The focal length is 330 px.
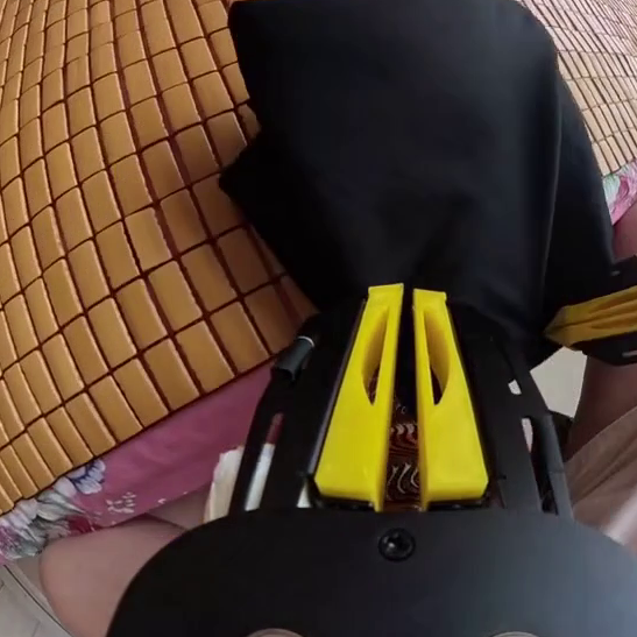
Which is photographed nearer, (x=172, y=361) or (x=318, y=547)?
(x=318, y=547)

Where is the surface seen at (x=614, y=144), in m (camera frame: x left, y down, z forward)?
(-0.374, -0.228, 0.268)

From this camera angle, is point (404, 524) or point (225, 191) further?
point (225, 191)

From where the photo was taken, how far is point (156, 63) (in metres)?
0.22

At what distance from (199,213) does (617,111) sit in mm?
547

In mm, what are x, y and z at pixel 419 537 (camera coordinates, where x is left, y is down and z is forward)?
(-15, 39, 49)

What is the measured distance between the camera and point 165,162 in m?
0.22

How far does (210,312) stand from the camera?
22.8cm

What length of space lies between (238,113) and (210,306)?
5.84 inches

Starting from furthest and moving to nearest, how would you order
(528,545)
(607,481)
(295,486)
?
(607,481) → (295,486) → (528,545)

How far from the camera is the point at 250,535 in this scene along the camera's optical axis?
0.180 feet

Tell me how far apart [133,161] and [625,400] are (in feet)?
1.62

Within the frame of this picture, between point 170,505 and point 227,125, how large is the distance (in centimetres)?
31.2

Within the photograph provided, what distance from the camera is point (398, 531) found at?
0.05m

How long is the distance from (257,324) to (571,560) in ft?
0.71

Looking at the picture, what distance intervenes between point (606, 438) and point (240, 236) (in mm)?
376

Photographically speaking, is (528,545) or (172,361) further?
(172,361)

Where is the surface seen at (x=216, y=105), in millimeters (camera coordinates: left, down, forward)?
(90, -161, 225)

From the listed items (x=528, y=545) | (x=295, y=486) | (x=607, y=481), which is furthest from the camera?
(x=607, y=481)

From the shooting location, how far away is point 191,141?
0.22 meters

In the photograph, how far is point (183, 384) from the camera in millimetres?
226

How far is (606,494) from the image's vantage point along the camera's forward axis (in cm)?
19.4

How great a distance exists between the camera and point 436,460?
0.211 ft
